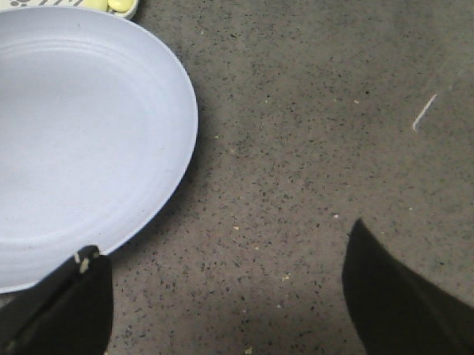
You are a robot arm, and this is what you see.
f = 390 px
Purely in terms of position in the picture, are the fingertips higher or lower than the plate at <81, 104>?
lower

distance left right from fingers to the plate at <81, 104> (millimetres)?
109 millimetres left

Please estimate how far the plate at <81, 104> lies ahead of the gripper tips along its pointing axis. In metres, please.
0.199 metres

